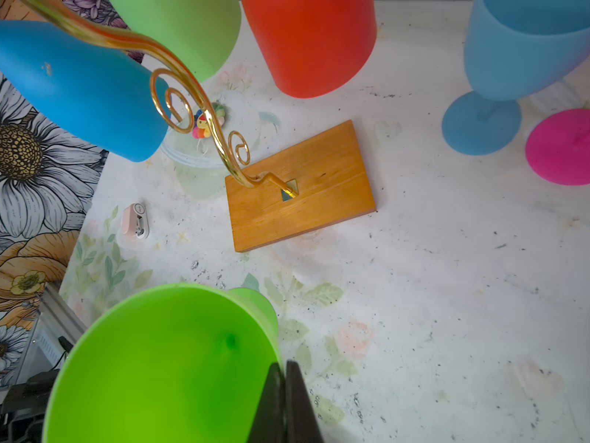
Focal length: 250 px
By my estimate, the spot at (105,221) is 54.1 cm from the camera.
In camera coordinates, the spot at (549,394) has a depth of 24.3 cm.
Taking depth into account, the spot at (308,349) and the spot at (274,141) are 29.8 cm apart.
When the spot at (480,311) and the spot at (35,171) are compared by camera distance, the farther is the spot at (35,171).
The range from the camera to the spot at (274,141) is 40.8 cm.
The straight-line distance between the spot at (105,221) and the spot at (549,394) is 75.5 cm.
The estimated depth of the spot at (308,349) from the camera is 33.2 cm.
The depth of the spot at (401,128) is 33.8 cm.
